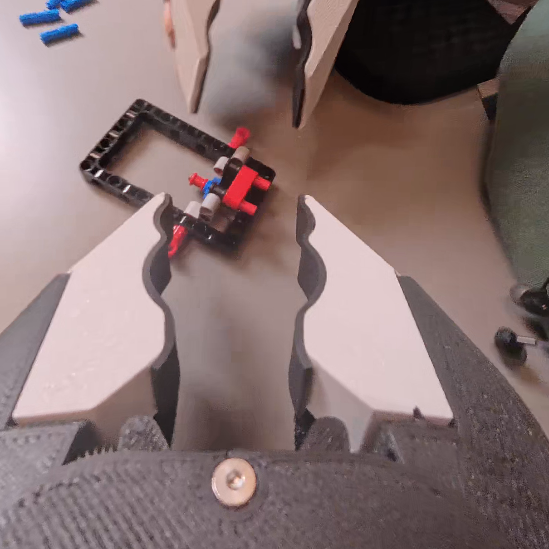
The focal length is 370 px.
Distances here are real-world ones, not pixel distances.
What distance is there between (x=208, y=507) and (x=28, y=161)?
187mm

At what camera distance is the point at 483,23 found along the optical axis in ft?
0.97

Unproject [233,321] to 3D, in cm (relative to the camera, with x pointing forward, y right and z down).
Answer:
(17.6, -2.1, 2.1)

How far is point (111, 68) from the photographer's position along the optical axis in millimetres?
200

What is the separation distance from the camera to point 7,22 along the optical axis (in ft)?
0.62

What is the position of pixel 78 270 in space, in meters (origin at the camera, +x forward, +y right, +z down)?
(0.089, -0.051, -0.002)

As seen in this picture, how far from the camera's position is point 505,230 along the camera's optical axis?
244 mm

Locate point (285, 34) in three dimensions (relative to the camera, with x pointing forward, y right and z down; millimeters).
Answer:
(255, 7, -180)

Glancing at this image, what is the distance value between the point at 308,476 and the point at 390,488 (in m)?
0.01

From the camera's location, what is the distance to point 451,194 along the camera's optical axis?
0.25m

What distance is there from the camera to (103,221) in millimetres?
171

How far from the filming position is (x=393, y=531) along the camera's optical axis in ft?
0.17

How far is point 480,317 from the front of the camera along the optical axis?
219 millimetres

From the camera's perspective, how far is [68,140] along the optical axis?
0.18m
